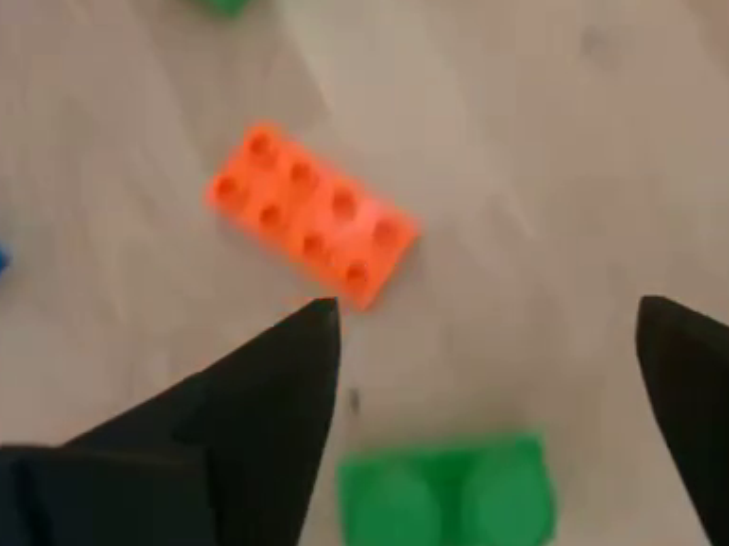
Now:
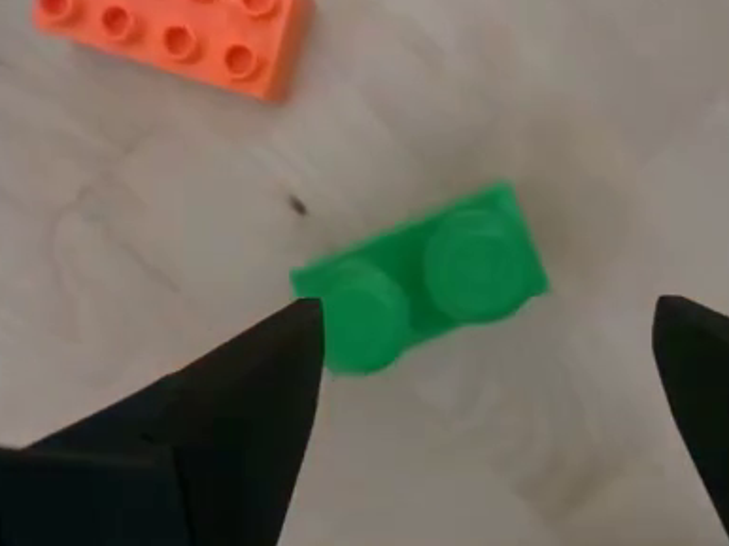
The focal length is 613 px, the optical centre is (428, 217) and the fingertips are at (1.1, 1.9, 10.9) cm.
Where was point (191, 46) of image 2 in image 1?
[322, 253]
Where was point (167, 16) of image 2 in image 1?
[311, 225]
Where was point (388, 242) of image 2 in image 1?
[429, 460]
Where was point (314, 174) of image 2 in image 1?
[377, 378]
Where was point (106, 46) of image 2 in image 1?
[257, 234]
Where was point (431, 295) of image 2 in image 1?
[462, 519]
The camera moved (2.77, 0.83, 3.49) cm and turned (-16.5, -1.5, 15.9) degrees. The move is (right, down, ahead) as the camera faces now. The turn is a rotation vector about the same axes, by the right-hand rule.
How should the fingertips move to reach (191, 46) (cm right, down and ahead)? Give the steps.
In image 1: (322, 253)
Lens distortion: small
Corrected for the turn = (322, 253) rotated by (16.5, 1.5, -15.9) degrees = (326, 103)
Disparity in x = 326 − 191 = 135 px
Pixels from centre = 326 − 428 = -102 px
Depth = (focal length × move right − pixels from centre × move ahead) ÷ disparity = (613 × 2.77 − (-102) × 3.49) ÷ 135 = (1698.01 − (-355.98)) ÷ 135 = 2053.99 ÷ 135 = 15.2 cm
Right of the camera = (x − centre x) × depth ÷ focal length = (191 − 428) × 15.2 ÷ 613 = -5.9 cm
Down from the camera = (y − centre y) × depth ÷ focal length = (46 − 217) × 15.2 ÷ 613 = -4.2 cm
From the fingertips = (right, down, depth) − fingertips = (-5.9, -4.2, 15.2) − (1.1, 1.9, 10.9) = (-7.0, -6.1, 4.3) cm
Is that point where the fingertips would close? no
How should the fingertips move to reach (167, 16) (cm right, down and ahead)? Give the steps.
In image 1: (311, 225)
Lens distortion: small
Corrected for the turn = (311, 225) rotated by (16.5, 1.5, -15.9) degrees = (306, 78)
Disparity in x = 306 − 167 = 139 px
Pixels from centre = 306 − 428 = -122 px
Depth = (focal length × move right − pixels from centre × move ahead) ÷ disparity = (613 × 2.77 − (-122) × 3.49) ÷ 139 = (1698.01 − (-425.78)) ÷ 139 = 2123.79 ÷ 139 = 15.3 cm
Right of the camera = (x − centre x) × depth ÷ focal length = (167 − 428) × 15.3 ÷ 613 = -6.5 cm
Down from the camera = (y − centre y) × depth ÷ focal length = (16 − 217) × 15.3 ÷ 613 = -5.0 cm
From the fingertips = (right, down, depth) − fingertips = (-6.5, -5.0, 15.3) − (1.1, 1.9, 10.9) = (-7.6, -6.9, 4.4) cm
Is that point where the fingertips would close? no
